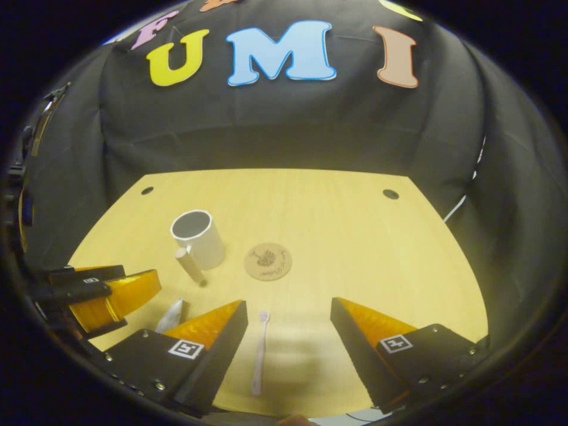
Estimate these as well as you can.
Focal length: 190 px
Of the two, pixel (347, 311) and pixel (181, 105), which is closest to the camera?
pixel (347, 311)
Of pixel (187, 242) and pixel (270, 197), which is a longer way from the camera?
pixel (270, 197)
How far does pixel (212, 92) lie from the point of view of this shot? [centimetres] Digits only.
51.7
how far away is pixel (159, 277) from the camera in this shot
[centimetres] Digits only.
31.0
